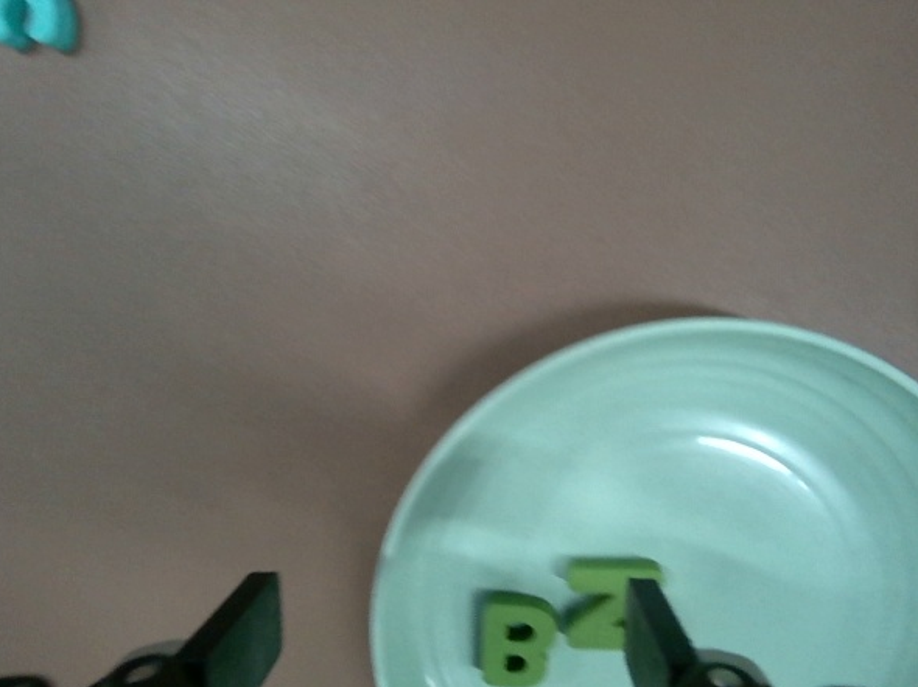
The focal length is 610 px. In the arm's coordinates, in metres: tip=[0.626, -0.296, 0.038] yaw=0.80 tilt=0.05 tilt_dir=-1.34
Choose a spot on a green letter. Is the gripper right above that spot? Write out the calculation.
Green letter: pixel (515, 622)
Going straight down, the gripper lands at: (463, 555)
Offset right in the picture ≈ 0.016 m
Offset up in the picture ≈ -0.022 m
Picture right, in the arm's axes = (cos(yaw), sin(yaw)) = (cos(0.80), sin(0.80)) = (0.697, 0.717)
Picture up, in the arm's axes = (-sin(yaw), cos(yaw)) = (-0.717, 0.697)
Move = offset right × picture right + offset up × picture up = 0.016 × (0.697, 0.717) + (-0.022) × (-0.717, 0.697) = (0.027, -0.004) m
Target = tip + move = (0.626, -0.296) + (0.027, -0.004) = (0.653, -0.300) m
Distance to move = √(0.027² + (-0.004)²) = 0.027 m
Lined up (within 0.02 m)? 0.027 ≥ 0.02, so no
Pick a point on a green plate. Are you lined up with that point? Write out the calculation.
Green plate: pixel (800, 485)
Going straight down, the gripper lands at: (463, 555)
Offset right in the picture ≈ 0.108 m
Offset up in the picture ≈ 0.022 m
Picture right, in the arm's axes = (cos(yaw), sin(yaw)) = (cos(0.80), sin(0.80)) = (0.697, 0.717)
Picture up, in the arm's axes = (-sin(yaw), cos(yaw)) = (-0.717, 0.697)
Move = offset right × picture right + offset up × picture up = 0.108 × (0.697, 0.717) + 0.022 × (-0.717, 0.697) = (0.060, 0.093) m
Target = tip + move = (0.626, -0.296) + (0.060, 0.093) = (0.686, -0.203) m
Distance to move = √(0.060² + 0.093²) = 0.111 m
Lined up (within 0.02 m)? 0.111 ≥ 0.02, so no
